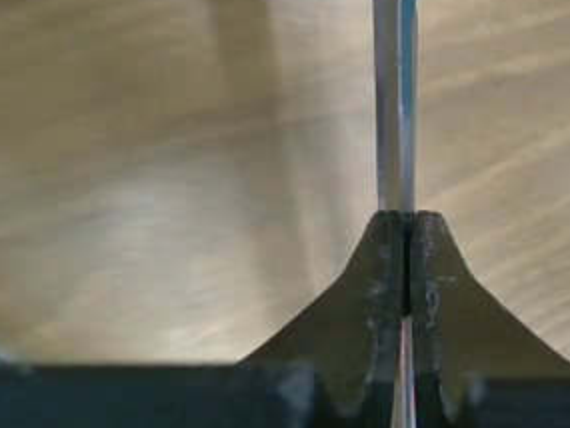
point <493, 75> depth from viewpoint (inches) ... 7.3
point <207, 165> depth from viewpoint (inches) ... 7.0
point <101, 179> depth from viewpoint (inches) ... 6.8
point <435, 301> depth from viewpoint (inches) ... 3.8
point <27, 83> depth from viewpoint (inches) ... 6.3
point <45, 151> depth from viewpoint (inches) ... 6.5
